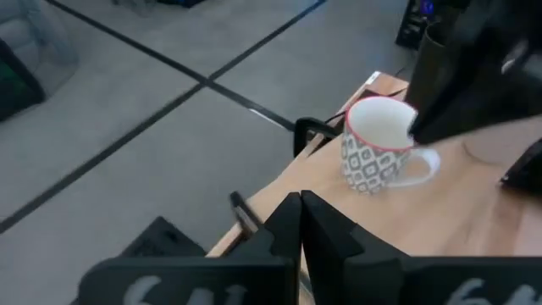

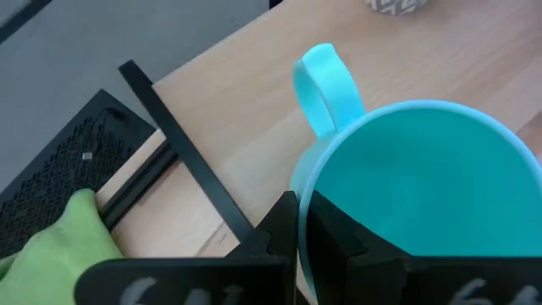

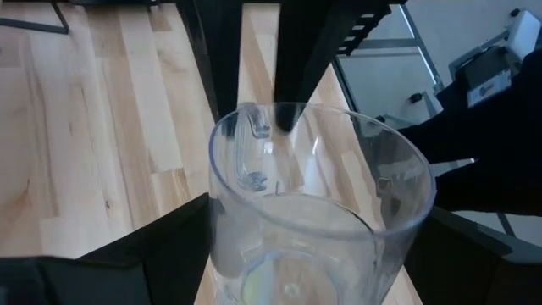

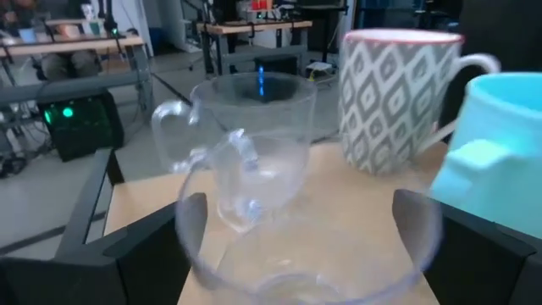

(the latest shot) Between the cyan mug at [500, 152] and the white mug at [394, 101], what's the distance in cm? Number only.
9.5

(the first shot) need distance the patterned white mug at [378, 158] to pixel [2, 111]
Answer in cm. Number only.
268.6

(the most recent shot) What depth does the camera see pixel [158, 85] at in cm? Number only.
391.4

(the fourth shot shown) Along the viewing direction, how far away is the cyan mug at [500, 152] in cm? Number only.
10.1

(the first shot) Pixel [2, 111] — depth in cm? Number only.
196.6

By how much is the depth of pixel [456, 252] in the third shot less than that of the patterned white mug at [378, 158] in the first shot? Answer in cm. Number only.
22.6

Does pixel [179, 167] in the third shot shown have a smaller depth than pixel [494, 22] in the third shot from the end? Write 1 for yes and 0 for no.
0

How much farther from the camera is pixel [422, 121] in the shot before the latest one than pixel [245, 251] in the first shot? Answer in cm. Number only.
181.7

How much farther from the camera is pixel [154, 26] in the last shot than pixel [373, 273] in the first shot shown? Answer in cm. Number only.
477.1

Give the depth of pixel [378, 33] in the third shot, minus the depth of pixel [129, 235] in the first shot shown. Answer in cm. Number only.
63.1

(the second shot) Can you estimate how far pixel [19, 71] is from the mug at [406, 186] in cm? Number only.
176.0

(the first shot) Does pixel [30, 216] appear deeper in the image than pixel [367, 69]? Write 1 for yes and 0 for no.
0

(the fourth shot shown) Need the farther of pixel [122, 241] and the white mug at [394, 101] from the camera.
white mug at [394, 101]

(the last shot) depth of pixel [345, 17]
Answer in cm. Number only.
432.5

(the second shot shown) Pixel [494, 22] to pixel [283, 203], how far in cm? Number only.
25.5

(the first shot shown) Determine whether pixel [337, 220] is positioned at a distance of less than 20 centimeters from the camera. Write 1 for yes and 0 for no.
1

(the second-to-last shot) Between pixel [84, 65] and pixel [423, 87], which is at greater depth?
pixel [423, 87]

